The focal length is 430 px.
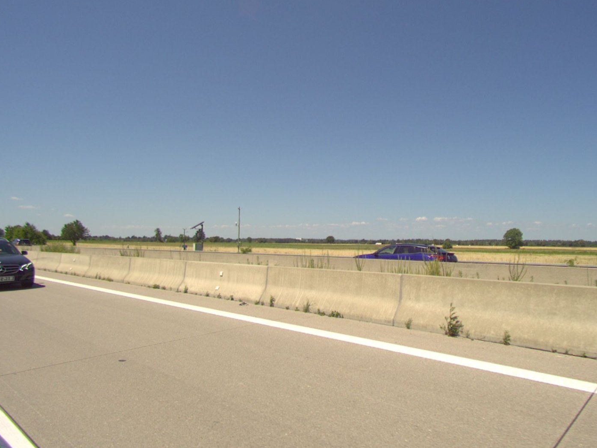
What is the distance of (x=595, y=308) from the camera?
500 cm

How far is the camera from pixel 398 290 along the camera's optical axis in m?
7.05

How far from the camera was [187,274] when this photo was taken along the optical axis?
11.9 m

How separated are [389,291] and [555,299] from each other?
2.58 meters

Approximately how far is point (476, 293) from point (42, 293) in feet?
37.5

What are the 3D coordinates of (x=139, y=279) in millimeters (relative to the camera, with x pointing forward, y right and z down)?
(13710, -4927, 1687)

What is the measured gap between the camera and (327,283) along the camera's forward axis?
8.21 m

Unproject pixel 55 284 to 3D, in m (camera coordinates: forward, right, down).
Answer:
(14.46, -7.81, 1.92)

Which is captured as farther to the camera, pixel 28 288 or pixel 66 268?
pixel 66 268

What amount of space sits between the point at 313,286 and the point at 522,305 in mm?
3995

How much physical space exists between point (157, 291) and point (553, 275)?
9.64 metres

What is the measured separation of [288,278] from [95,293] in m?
5.93

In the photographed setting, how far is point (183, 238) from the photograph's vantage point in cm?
5888

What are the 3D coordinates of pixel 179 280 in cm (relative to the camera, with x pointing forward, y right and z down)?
(1213, -328, 152)

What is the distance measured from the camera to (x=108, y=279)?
49.6 feet

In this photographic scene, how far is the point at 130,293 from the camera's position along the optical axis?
473 inches

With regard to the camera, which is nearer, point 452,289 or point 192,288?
point 452,289

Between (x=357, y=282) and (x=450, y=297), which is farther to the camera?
(x=357, y=282)

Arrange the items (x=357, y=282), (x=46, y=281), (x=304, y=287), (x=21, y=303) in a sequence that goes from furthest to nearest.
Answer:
(x=46, y=281) → (x=21, y=303) → (x=304, y=287) → (x=357, y=282)

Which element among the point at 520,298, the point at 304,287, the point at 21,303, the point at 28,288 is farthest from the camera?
the point at 28,288

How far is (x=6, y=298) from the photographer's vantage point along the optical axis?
11.2 m

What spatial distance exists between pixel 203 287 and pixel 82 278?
7.88 m

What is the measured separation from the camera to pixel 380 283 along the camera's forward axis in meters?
7.36
